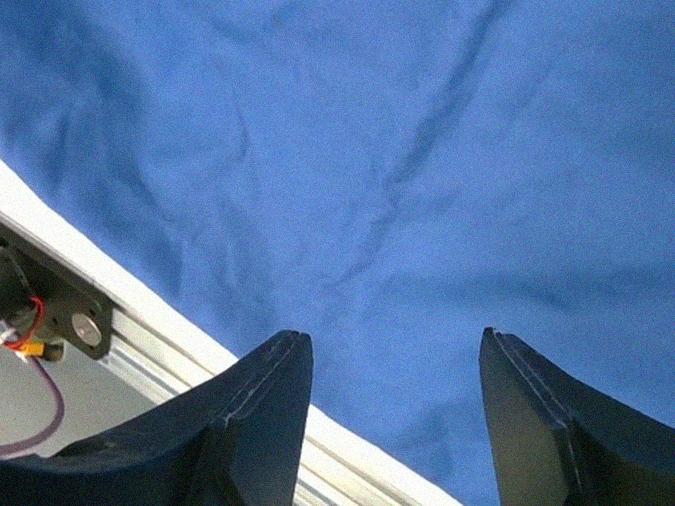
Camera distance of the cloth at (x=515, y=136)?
Its depth is about 23.7 cm.

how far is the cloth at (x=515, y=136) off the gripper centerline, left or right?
My estimate is 5.3 cm to the right.

